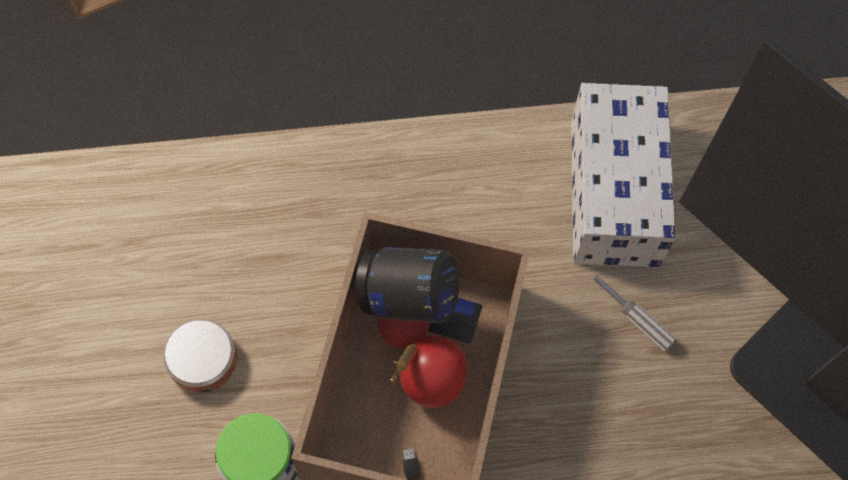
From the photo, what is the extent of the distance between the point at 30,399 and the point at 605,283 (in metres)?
0.715

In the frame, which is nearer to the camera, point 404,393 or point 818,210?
point 818,210

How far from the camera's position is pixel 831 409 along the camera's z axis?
1.309m

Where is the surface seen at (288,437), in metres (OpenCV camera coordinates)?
(-0.147, 0.214, 1.181)

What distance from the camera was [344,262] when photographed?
1386 millimetres

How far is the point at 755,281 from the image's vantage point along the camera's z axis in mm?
1384

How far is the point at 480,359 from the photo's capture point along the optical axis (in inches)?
52.55

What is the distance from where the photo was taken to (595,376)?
4.368 feet

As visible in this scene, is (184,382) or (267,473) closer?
(267,473)

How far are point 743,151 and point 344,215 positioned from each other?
0.517 m

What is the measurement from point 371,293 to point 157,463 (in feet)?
1.082

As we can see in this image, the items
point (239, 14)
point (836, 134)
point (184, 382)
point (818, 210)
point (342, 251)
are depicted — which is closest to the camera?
point (836, 134)

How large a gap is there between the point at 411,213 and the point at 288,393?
11.10 inches

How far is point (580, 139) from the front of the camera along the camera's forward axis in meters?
1.374

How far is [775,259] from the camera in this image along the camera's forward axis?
1.236 meters

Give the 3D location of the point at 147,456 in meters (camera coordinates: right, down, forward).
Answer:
(-0.326, 0.255, 1.285)

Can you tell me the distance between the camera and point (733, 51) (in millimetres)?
2354

